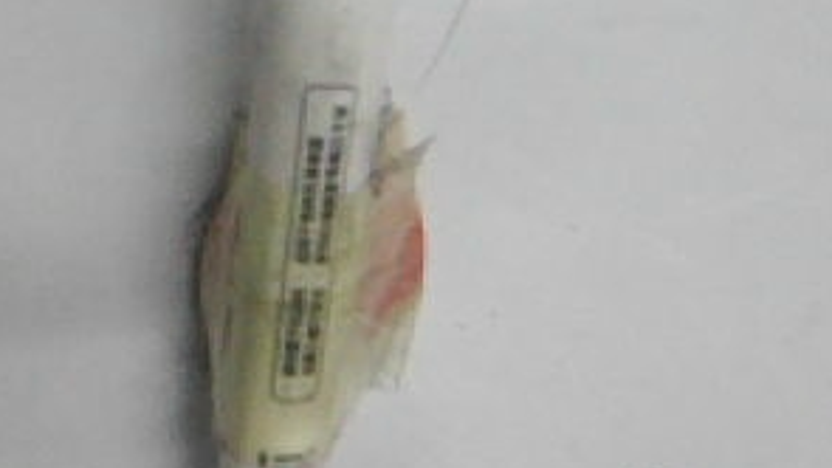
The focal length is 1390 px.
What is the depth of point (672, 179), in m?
0.20
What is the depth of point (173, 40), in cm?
17.5
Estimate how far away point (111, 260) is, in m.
0.19
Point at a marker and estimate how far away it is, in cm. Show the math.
Location: (286, 266)
Endpoints: (211, 250), (370, 270)
Apparent span = sqrt((370 - 211)^2 + (270 - 250)^2) = 160 px
Physical span: about 2.0 cm
Depth = focal length * physical span / apparent span = 1390 * 2.0 / 160 = 17.4 cm
